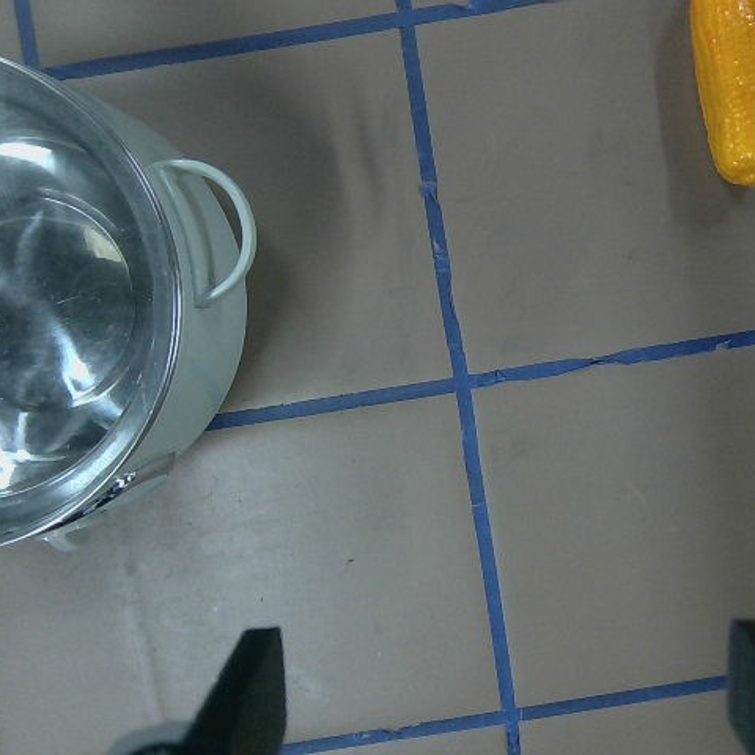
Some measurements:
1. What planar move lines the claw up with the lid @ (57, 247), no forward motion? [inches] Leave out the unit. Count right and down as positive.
[-9.7, -4.3]
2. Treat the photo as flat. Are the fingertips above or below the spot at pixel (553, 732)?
above
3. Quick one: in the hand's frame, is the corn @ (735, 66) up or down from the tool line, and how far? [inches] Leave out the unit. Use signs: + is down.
-8.6
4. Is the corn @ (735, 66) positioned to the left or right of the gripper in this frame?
right
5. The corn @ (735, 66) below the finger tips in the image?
no
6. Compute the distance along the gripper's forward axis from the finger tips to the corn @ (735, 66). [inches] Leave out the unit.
11.6
